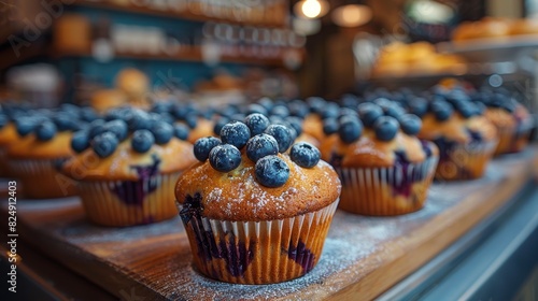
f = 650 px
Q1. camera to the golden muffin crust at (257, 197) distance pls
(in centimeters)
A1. 29.8 cm

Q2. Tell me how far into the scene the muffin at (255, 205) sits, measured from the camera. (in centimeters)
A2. 29.6 cm

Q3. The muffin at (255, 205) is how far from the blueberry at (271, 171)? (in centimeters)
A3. 1.7 cm

